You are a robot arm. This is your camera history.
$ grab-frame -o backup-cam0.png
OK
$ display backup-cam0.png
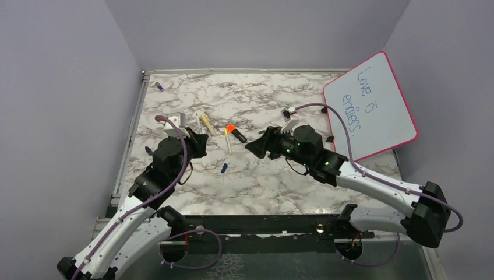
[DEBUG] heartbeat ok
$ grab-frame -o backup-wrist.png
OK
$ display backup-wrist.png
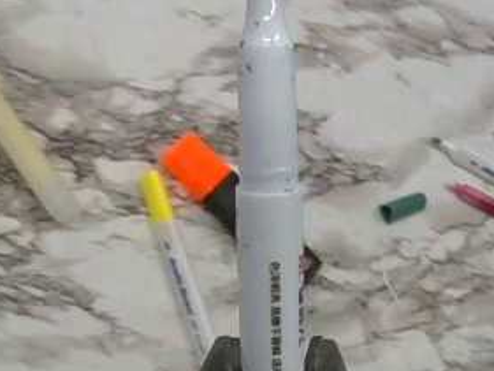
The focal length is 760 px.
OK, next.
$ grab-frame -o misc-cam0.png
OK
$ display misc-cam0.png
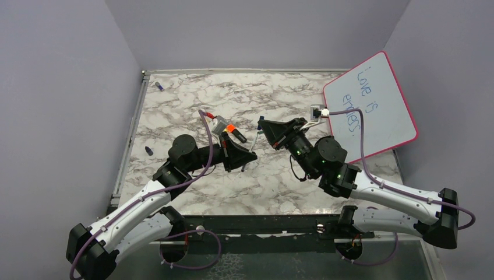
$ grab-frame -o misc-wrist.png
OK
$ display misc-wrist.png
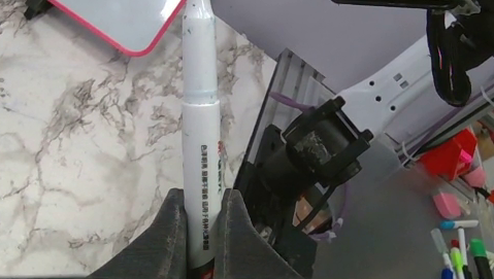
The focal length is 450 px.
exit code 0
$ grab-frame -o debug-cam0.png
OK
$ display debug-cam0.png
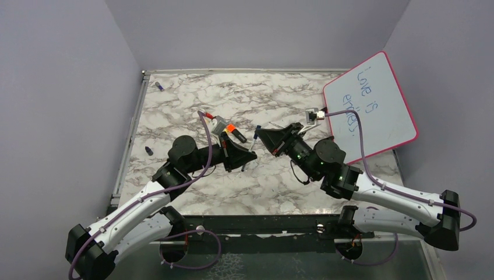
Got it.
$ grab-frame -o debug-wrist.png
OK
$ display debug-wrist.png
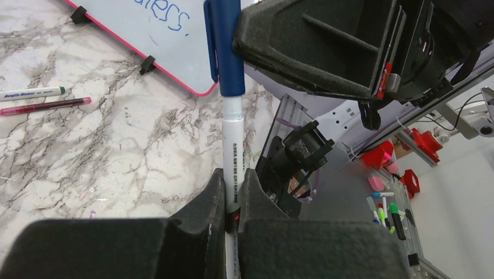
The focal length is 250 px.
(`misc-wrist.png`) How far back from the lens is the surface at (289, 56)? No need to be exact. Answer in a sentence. That's 32 in.
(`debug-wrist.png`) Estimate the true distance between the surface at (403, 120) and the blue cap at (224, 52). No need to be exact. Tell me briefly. Approximately 29 in.
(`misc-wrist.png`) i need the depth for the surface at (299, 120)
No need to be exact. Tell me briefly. 20 in from the camera.
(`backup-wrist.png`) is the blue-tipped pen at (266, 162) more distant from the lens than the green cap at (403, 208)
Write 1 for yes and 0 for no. 0
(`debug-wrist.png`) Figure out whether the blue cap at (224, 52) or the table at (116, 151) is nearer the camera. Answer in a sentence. It's the blue cap.
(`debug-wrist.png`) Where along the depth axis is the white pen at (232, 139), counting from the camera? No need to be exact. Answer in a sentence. The white pen at (232, 139) sits about 4 in away.
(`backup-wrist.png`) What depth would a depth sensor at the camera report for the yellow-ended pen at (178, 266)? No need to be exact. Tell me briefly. Somewhere near 16 in.
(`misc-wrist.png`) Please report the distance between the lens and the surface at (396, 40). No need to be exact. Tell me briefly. Approximately 30 in.
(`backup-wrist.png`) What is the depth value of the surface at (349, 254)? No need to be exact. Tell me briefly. About 18 in from the camera.
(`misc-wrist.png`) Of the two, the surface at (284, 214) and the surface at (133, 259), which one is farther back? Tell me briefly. The surface at (284, 214).
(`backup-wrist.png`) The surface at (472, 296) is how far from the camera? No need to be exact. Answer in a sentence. It's about 18 in away.
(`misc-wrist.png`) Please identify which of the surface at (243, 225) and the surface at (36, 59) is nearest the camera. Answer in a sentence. The closer one is the surface at (243, 225).
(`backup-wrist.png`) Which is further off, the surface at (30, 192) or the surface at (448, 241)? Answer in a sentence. The surface at (448, 241) sits farther back.
